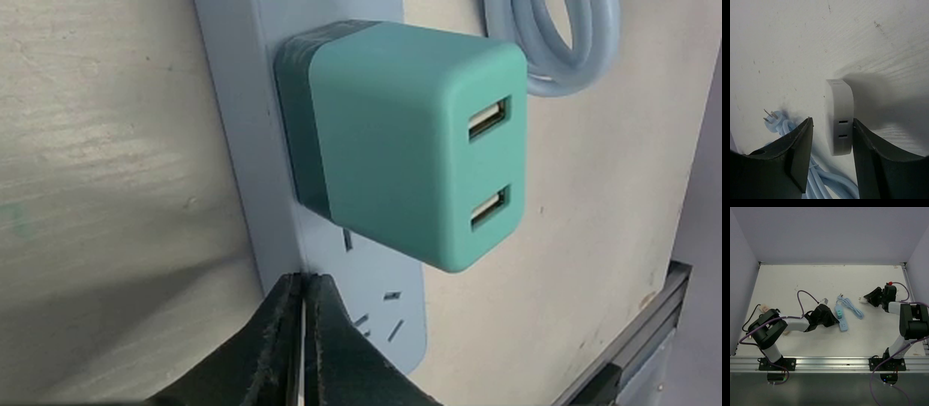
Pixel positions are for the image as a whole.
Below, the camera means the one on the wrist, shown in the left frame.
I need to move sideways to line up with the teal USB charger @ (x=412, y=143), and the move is 2.1 cm to the right.
